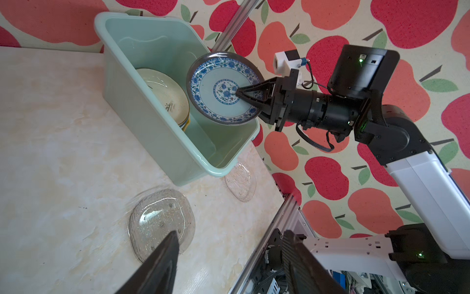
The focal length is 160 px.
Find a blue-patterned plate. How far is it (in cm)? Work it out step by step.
Position in the image: (221, 71)
Edge pixels: (220, 123), (228, 51)
Apparent size = √((228 - 220)² + (123 - 51)²) = 72 px
Real size ≈ 14.3 cm
Distance = focal length × real size / apparent size = 160 × 14.3 / 72 = 31.8 cm
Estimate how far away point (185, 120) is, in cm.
49.1
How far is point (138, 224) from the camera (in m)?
0.363
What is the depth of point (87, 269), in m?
0.291
